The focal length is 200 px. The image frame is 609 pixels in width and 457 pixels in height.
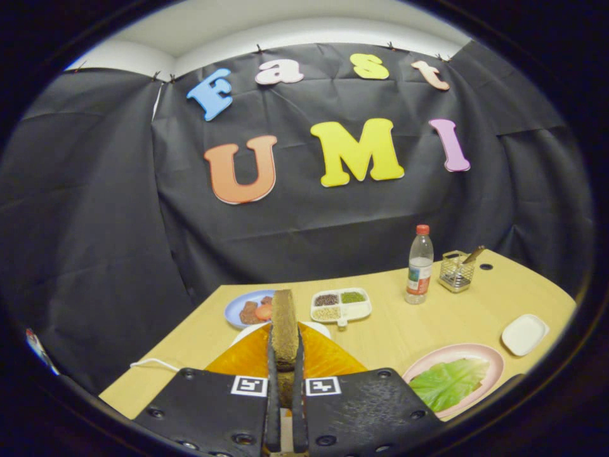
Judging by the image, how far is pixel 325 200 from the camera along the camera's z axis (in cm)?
82.0

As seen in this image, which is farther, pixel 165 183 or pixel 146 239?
pixel 165 183

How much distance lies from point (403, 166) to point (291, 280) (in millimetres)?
753

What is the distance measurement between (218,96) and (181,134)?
0.934 feet

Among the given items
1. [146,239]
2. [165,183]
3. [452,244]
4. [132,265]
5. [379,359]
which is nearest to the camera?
[379,359]

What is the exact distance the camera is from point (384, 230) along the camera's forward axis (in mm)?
815

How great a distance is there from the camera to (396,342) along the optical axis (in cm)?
33.4

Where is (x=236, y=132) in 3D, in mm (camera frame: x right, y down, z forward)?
(-297, -494, 780)

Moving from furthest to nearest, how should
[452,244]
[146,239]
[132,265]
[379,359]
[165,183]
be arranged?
[452,244] → [165,183] → [146,239] → [132,265] → [379,359]

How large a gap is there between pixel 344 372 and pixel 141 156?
103.9 cm

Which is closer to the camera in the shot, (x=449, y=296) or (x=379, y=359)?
(x=379, y=359)

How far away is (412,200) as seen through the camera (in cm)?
79.2

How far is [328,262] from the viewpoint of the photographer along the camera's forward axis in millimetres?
846

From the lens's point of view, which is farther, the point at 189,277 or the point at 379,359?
the point at 189,277

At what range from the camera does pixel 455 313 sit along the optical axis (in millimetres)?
352

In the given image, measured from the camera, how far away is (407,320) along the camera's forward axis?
15.80 inches

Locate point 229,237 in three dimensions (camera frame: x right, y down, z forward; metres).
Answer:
(-0.318, 0.041, 0.827)

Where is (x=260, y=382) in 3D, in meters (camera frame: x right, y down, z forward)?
(-0.017, 0.073, 0.059)

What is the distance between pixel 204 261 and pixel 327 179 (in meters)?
0.676

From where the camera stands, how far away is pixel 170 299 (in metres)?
0.707

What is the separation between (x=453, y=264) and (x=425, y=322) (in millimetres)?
216

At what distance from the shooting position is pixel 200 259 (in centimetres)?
83.1

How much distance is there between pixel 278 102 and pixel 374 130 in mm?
453
